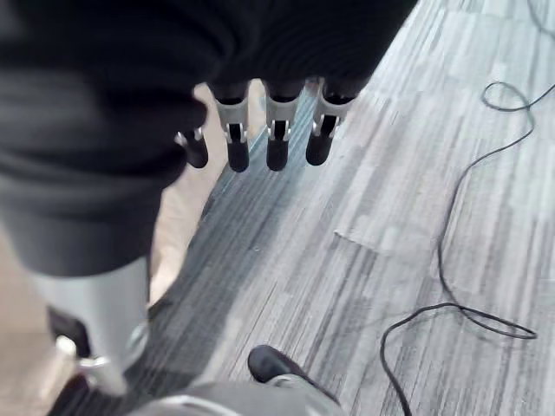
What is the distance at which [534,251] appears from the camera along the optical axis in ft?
1.930

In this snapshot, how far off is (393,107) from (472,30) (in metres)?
0.415

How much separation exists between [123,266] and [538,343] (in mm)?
745

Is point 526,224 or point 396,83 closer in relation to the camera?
point 526,224

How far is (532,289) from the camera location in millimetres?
560

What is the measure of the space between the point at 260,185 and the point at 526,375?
0.671m

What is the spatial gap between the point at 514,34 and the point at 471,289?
0.849 metres

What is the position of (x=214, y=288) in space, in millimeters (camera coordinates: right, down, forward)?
(-130, 148, 620)

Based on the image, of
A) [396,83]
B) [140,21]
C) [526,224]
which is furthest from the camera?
[396,83]

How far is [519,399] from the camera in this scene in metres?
0.489

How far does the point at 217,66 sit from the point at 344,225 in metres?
0.620

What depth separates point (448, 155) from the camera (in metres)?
0.699

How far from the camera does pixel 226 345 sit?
0.571 m

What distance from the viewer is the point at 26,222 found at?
2.63 inches

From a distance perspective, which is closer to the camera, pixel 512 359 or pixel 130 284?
pixel 130 284

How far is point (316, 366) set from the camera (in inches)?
21.46

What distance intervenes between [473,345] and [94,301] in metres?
0.668

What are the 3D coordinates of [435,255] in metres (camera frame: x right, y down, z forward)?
(0.366, 0.071, 0.608)

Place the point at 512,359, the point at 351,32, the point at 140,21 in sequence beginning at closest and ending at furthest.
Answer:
1. the point at 140,21
2. the point at 351,32
3. the point at 512,359

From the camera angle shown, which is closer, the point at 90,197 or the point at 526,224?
the point at 90,197

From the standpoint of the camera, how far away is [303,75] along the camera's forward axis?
90 millimetres

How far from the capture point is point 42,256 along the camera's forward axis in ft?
0.238

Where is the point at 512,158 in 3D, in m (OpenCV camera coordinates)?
(0.605, -0.164, 0.680)
